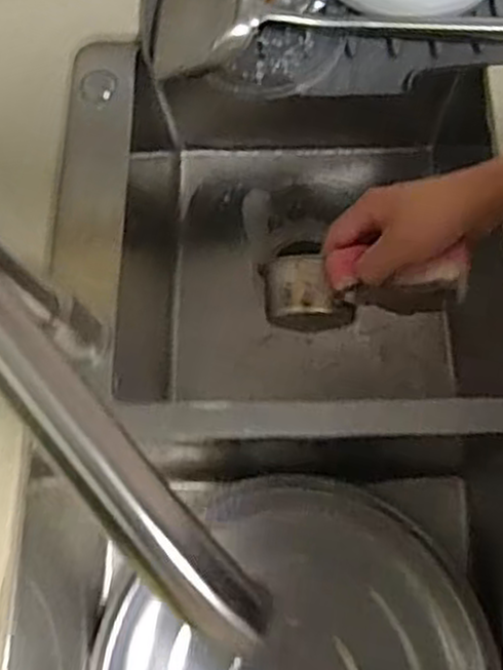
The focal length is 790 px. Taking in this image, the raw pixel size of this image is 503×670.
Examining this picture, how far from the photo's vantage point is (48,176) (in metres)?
0.628

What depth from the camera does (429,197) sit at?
1.628 ft

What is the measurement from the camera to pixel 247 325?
78.2cm

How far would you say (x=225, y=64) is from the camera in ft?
2.072

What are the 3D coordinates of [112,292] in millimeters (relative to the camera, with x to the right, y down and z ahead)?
(-110, -37, 641)

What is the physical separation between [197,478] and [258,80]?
1.218 feet

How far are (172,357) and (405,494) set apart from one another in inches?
9.60

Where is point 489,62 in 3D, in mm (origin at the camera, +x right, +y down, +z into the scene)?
(199, -227, 626)

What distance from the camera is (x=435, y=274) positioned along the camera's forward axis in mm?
502

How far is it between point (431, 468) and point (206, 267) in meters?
0.285

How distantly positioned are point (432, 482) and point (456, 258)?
306mm

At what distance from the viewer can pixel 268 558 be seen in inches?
29.25

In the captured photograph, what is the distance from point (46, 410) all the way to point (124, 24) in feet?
1.642

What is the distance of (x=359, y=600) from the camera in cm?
72.4

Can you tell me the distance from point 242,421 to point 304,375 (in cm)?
20.6

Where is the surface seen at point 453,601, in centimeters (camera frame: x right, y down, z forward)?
(16.5, 20.9, 69.5)

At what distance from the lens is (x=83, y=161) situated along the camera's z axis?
25.54 inches

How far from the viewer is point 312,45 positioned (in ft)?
2.076
